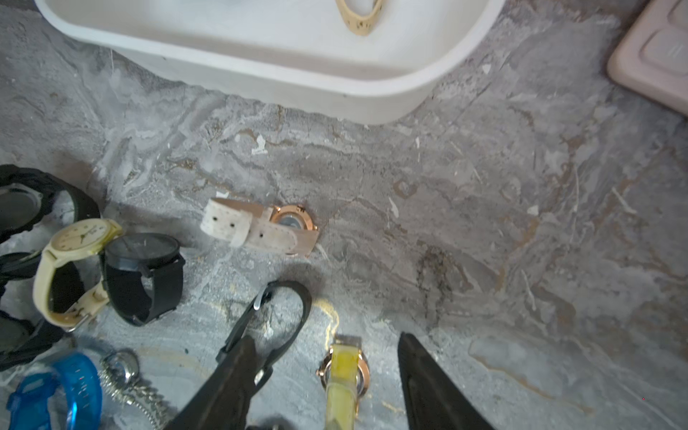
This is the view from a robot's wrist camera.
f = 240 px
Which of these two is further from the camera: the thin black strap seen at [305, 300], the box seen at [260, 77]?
thin black strap
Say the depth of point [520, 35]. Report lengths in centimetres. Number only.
15.0
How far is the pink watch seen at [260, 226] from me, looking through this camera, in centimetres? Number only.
11.4
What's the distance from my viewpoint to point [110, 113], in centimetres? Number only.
20.4
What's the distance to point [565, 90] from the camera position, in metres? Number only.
0.144
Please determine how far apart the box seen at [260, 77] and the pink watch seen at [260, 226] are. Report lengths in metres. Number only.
0.062
